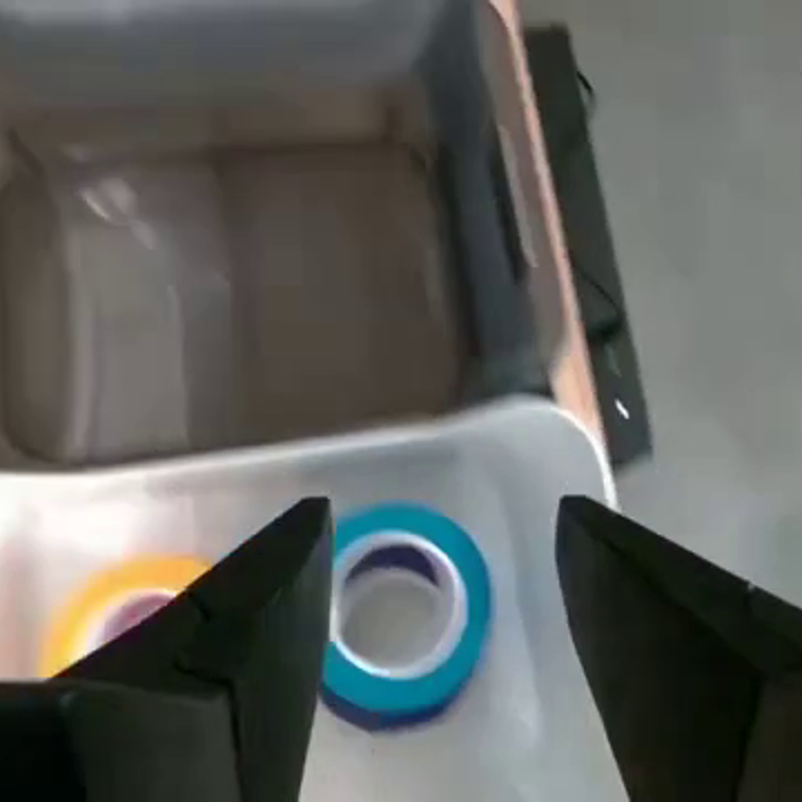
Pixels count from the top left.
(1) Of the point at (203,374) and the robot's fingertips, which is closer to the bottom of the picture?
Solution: the robot's fingertips
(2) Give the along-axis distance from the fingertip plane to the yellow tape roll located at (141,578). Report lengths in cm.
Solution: 8.1
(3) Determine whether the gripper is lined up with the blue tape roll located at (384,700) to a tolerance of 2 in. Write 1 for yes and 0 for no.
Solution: 0
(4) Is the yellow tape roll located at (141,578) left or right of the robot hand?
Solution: left
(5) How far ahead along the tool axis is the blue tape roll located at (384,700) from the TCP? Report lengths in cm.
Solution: 7.1
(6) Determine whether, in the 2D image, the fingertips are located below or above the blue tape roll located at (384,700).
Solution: above
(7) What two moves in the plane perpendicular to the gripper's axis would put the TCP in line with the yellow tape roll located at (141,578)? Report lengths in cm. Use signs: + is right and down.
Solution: -8.1, 6.5
